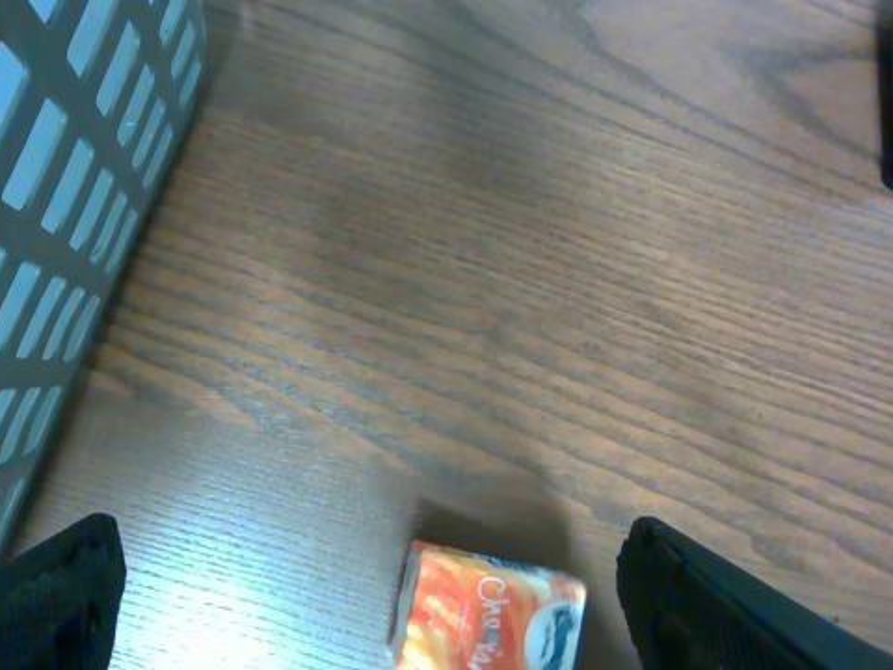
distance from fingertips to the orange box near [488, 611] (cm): 18
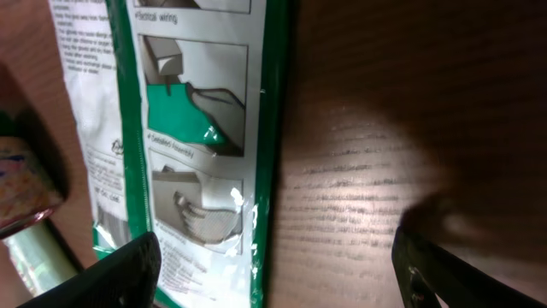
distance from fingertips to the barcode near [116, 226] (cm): 12
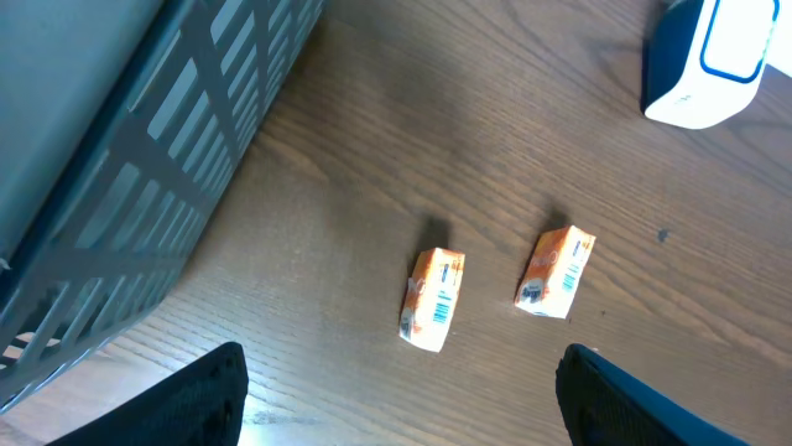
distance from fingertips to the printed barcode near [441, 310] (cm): 21
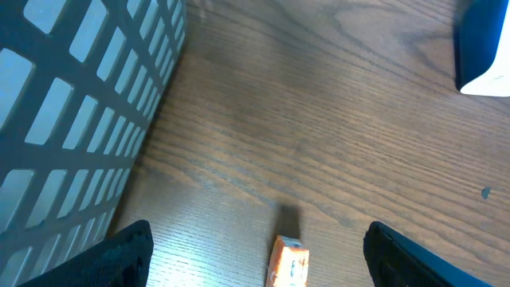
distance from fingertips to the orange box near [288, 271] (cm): 16
